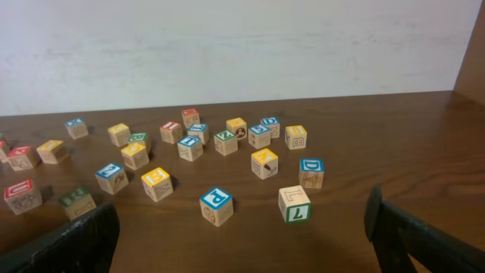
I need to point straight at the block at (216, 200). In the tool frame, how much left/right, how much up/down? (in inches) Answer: You'd move 1.2 inches to the left and 4.8 inches down.
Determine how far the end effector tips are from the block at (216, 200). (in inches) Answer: Something like 8.2 inches.
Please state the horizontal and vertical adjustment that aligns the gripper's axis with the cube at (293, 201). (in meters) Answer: The sideways and vertical offset from the gripper's axis to the cube at (293, 201) is 0.062 meters to the right and 0.120 meters down.
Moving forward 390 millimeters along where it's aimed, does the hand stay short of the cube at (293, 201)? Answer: Nope
